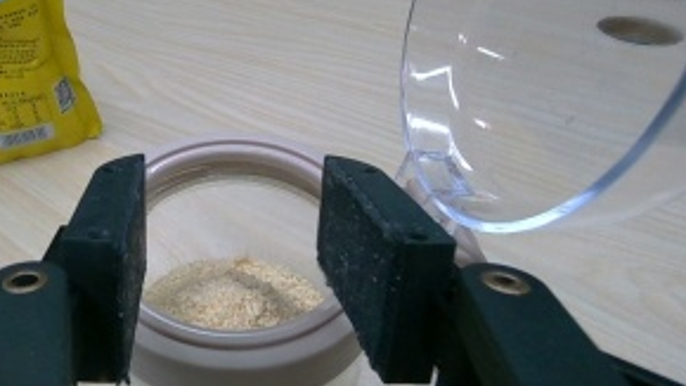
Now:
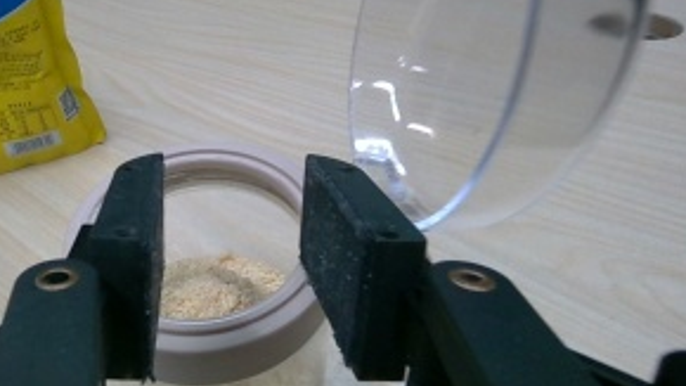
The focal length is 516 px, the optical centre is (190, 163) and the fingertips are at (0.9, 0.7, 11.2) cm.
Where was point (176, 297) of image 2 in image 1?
[196, 303]
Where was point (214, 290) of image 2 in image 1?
[237, 296]
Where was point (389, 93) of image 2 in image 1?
[446, 86]
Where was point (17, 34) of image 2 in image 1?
[13, 18]
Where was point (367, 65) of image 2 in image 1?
[421, 51]
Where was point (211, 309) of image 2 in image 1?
[236, 316]
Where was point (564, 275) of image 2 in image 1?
[590, 284]
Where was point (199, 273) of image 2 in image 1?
[217, 277]
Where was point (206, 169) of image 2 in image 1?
[228, 162]
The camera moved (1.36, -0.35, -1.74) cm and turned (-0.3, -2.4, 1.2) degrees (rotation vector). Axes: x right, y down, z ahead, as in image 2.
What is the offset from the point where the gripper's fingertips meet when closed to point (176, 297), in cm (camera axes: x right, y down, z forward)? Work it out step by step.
Same point in image 1: (196, 303)
Lens distortion: small
With the camera's turn undone = (196, 303) rotated by (0.3, 2.4, -1.2) degrees = (221, 300)
Shift in x = 221 - 176 = 45 px
Pixels from centre = 221 - 190 = 31 px
Depth = (focal length * move right - pixels from centre * move ahead) / shift = (516 * 1.36 - 31 * (-1.74)) / 45 = (701.76 - (-53.94)) / 45 = 755.7 / 45 = 16.8 cm
Right of the camera = (x - centre x) * depth / focal length = (176 - 190) * 16.8 / 516 = -0.5 cm
Down from the camera = (y - centre y) * depth / focal length = (297 - 163) * 16.8 / 516 = 4.4 cm
From the fingertips = (right, down, depth) - fingertips = (-0.5, 4.4, 16.8) - (0.9, 0.7, 11.2) = (-1.4, 3.7, 5.6) cm
Is that point where the fingertips would close? no
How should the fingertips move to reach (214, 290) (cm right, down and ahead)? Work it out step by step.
Same point in image 1: (237, 296)
Lens distortion: small
With the camera's turn undone = (237, 296) rotated by (0.3, 2.4, -1.2) degrees = (262, 293)
Shift in x = 262 - 214 = 48 px
Pixels from centre = 262 - 190 = 72 px
Depth = (focal length * move right - pixels from centre * move ahead) / shift = (516 * 1.36 - 72 * (-1.74)) / 48 = (701.76 - (-125.28)) / 48 = 827.04 / 48 = 17.2 cm
Right of the camera = (x - centre x) * depth / focal length = (214 - 190) * 17.2 / 516 = 0.8 cm
Down from the camera = (y - centre y) * depth / focal length = (290 - 163) * 17.2 / 516 = 4.2 cm
From the fingertips = (right, down, depth) - fingertips = (0.8, 4.2, 17.2) - (0.9, 0.7, 11.2) = (-0.1, 3.5, 6.0) cm
Is that point where the fingertips would close? no
